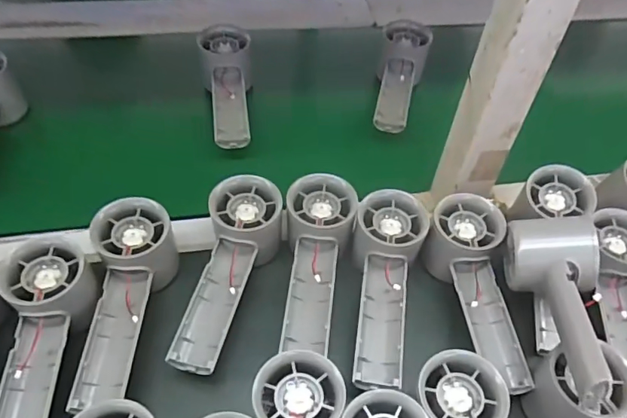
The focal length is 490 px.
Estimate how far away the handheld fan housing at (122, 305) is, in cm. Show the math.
Opposite edges: (138, 197), (112, 399)
Real span ≈ 15.2 cm
Apparent span = √((138 - 112)² + (399 - 197)²) = 204 px
Distance = focal length × real span / apparent span = 490 × 15.2 / 204 = 36.5 cm
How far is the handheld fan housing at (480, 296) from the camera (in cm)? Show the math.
Opposite edges: (475, 194), (509, 392)
Real span ≈ 16.4 cm
Apparent span = √((509 - 475)² + (392 - 194)²) = 201 px
Distance = focal length × real span / apparent span = 490 × 16.4 / 201 = 40.0 cm
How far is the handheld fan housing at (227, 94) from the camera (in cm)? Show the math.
Opposite edges: (223, 24), (226, 149)
Real span ≈ 13.4 cm
Apparent span = √((226 - 223)² + (149 - 24)²) = 125 px
Distance = focal length × real span / apparent span = 490 × 13.4 / 125 = 52.5 cm
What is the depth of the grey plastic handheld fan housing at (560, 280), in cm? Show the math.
Opposite edges: (565, 216), (585, 409)
Real span ≈ 13.5 cm
Apparent span = √((585 - 565)² + (409 - 216)²) = 194 px
Distance = focal length × real span / apparent span = 490 × 13.5 / 194 = 34.1 cm
